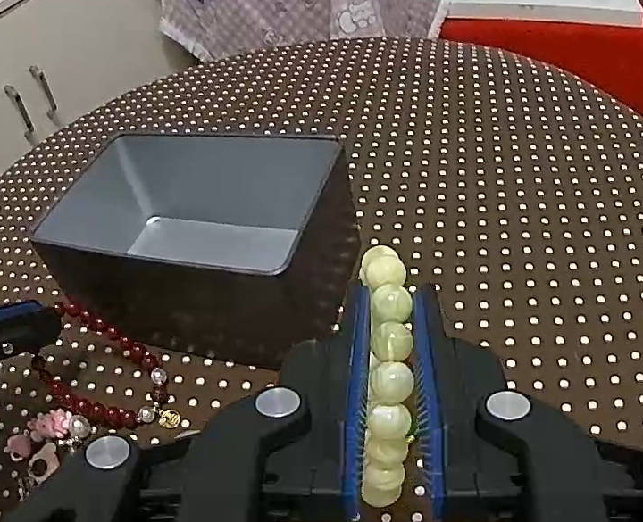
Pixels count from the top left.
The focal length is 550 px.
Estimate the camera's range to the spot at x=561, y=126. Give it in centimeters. 34.6 cm
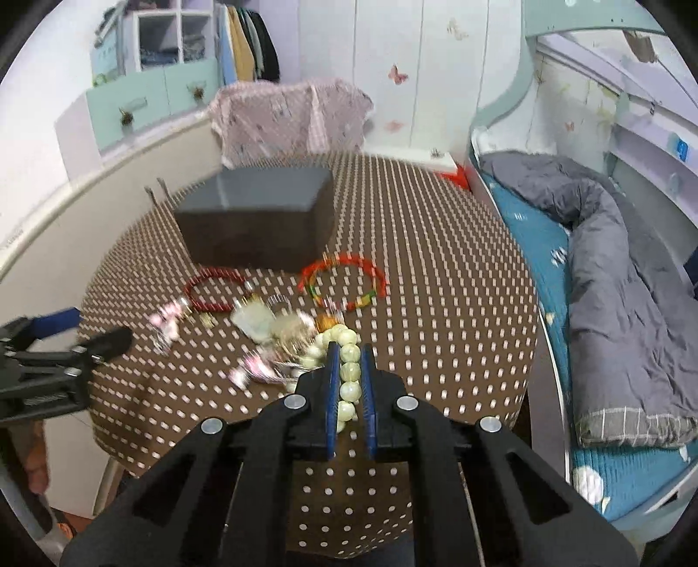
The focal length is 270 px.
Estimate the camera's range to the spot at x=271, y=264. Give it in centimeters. 23.8 cm
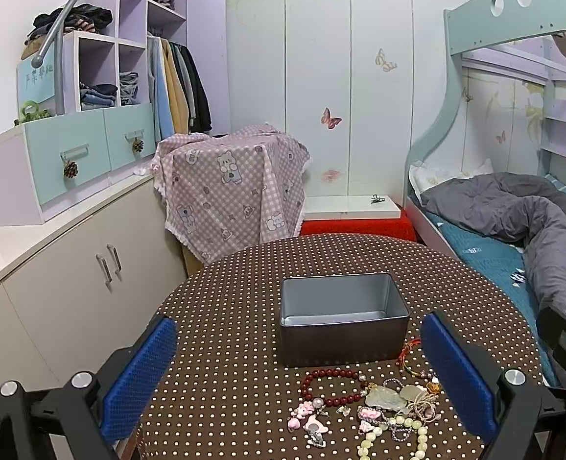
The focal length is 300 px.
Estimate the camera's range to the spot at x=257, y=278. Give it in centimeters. 50.4 cm
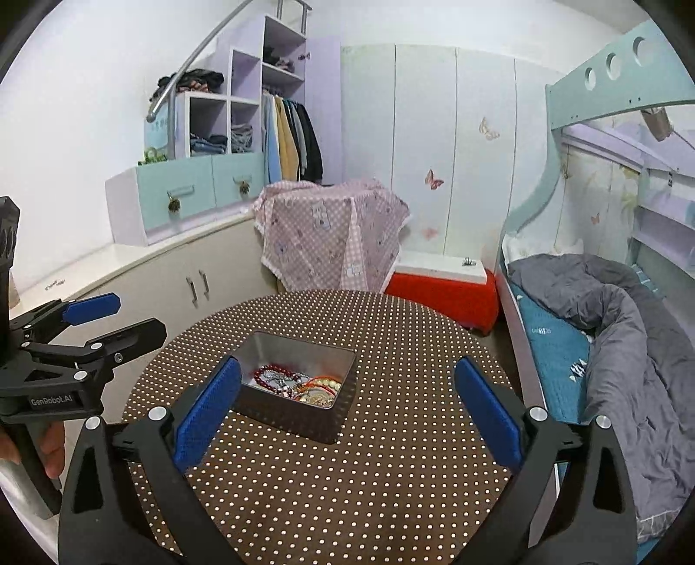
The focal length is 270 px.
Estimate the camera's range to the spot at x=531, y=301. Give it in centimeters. 103.2 cm
